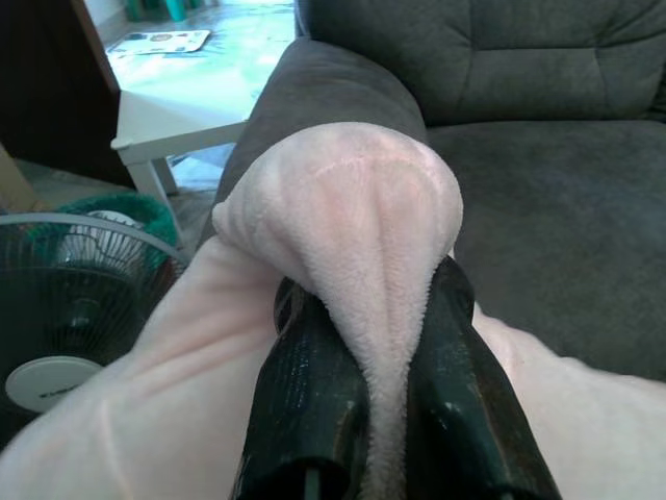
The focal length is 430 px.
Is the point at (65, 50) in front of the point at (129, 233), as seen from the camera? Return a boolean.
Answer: false
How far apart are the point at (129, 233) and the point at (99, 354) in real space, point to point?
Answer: Close to 14.4 centimetres.
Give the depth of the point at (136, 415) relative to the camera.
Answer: 11.5 centimetres.
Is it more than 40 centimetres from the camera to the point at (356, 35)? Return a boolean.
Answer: true
